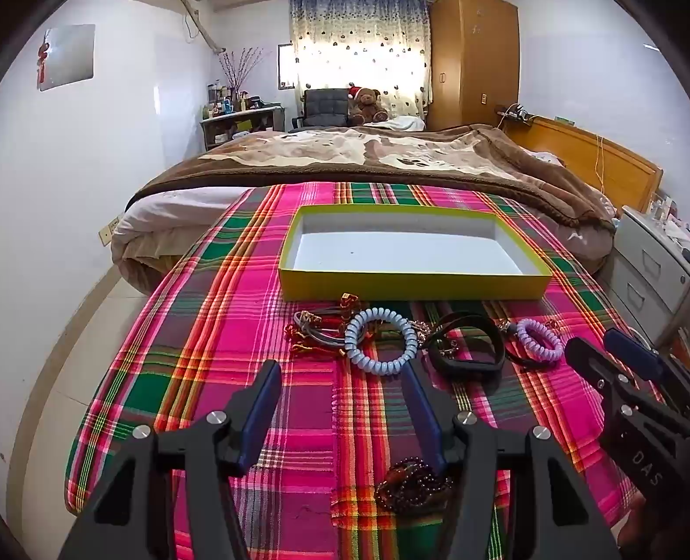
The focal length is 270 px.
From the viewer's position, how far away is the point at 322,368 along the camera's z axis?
0.18 m

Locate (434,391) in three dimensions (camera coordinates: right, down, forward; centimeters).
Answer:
(3.2, 4.0, 8.7)

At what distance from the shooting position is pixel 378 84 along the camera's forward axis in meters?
2.15

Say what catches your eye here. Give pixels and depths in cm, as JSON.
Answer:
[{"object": "pink-green plaid cloth", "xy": [205, 345], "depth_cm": 19.5}, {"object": "shallow yellow-green cardboard tray", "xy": [410, 285], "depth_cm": 22.6}]

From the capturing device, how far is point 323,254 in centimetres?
29.8

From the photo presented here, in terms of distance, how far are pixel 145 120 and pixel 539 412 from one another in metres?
2.15

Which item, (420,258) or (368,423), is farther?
(420,258)

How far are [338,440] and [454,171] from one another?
924 millimetres

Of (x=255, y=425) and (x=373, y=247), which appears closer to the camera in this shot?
(x=255, y=425)

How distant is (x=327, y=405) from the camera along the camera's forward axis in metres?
0.16

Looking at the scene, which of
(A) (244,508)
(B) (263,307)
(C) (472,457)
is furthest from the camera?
(B) (263,307)

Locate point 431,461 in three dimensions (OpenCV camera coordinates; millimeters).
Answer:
(28, 56, 67)

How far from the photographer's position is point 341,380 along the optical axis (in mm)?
175

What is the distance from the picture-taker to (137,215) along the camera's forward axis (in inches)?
22.06

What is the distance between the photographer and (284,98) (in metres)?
2.21

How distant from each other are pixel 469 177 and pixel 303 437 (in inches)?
28.07

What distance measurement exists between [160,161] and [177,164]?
3.511ft

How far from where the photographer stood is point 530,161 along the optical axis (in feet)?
3.11
